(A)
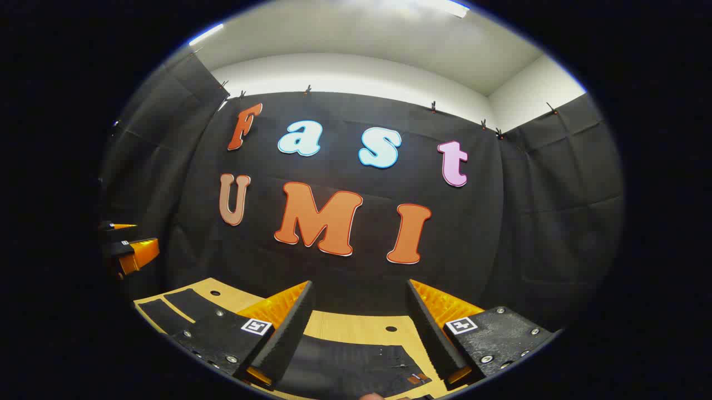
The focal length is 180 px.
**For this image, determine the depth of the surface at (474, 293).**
Around 70.2 centimetres

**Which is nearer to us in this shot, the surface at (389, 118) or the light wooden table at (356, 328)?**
The light wooden table at (356, 328)

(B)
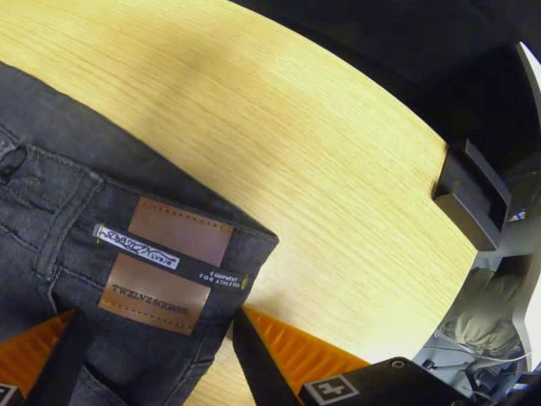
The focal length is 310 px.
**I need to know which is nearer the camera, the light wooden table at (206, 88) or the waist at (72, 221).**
The waist

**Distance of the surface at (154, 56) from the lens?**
Around 16.0 centimetres

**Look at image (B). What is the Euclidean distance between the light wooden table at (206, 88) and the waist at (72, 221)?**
Around 11.4 centimetres

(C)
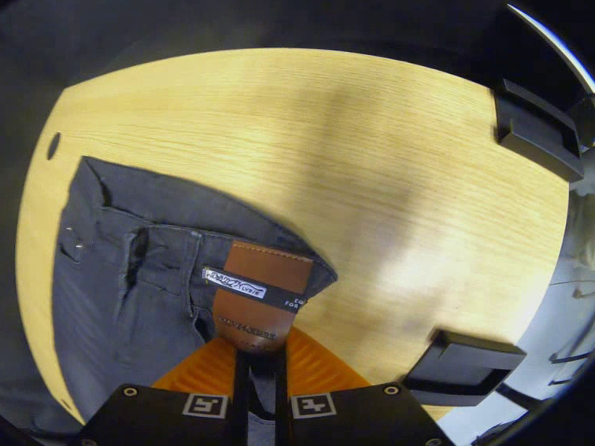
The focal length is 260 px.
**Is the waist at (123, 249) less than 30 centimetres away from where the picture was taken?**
Yes

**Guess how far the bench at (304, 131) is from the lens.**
Around 15.7 centimetres

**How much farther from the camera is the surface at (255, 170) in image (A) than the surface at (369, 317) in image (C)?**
59.6 centimetres

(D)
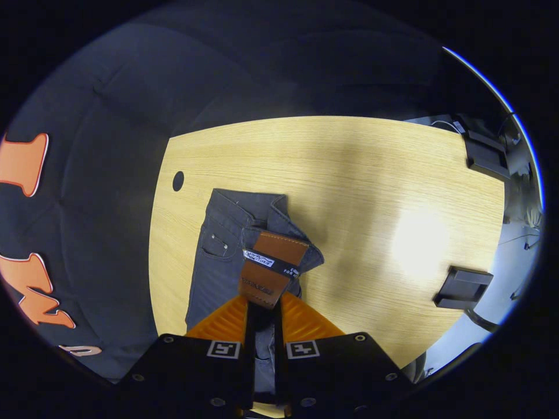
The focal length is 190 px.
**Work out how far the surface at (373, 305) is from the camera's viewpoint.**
Around 18.2 centimetres

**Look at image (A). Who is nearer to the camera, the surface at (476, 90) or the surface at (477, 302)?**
The surface at (477, 302)

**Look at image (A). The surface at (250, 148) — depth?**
Around 74.5 centimetres

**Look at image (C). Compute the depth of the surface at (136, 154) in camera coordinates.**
Around 19.0 centimetres

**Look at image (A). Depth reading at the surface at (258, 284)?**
Around 69.8 centimetres

